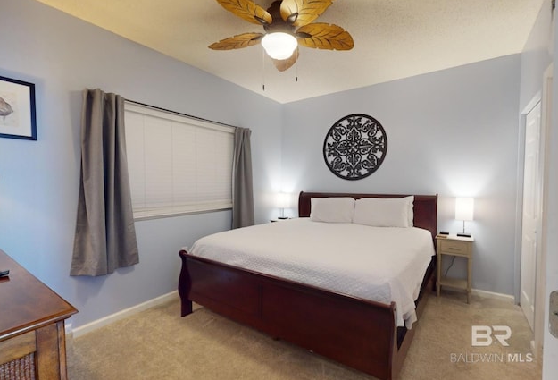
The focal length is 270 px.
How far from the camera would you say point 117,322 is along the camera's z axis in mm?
2478

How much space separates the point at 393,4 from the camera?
2073 millimetres

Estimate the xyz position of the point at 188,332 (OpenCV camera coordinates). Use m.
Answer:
(-0.78, 1.22, 2.31)

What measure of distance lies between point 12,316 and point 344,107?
4.00 meters

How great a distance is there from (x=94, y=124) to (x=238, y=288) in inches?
71.4

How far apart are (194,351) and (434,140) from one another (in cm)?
343

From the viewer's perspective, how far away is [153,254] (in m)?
2.83

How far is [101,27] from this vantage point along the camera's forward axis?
2385 mm

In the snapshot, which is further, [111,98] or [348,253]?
[111,98]

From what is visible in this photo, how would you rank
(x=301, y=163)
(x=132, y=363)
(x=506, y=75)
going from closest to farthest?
(x=132, y=363) → (x=506, y=75) → (x=301, y=163)

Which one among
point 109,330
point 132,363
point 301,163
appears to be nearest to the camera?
point 132,363

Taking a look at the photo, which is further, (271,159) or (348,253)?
(271,159)

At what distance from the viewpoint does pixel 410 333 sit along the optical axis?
187 centimetres

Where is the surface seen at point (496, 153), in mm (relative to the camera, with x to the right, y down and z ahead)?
(2407, -404, 2994)

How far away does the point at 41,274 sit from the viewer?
2.08m

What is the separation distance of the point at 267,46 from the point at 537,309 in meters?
2.85

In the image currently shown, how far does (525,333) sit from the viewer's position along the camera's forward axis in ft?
7.47

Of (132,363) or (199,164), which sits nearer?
(132,363)

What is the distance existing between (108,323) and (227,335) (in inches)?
44.6

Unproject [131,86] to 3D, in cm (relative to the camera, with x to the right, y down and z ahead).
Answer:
(-143, -100, 261)

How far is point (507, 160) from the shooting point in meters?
2.94

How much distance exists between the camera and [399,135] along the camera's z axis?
3584 millimetres

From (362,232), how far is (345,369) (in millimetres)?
1356
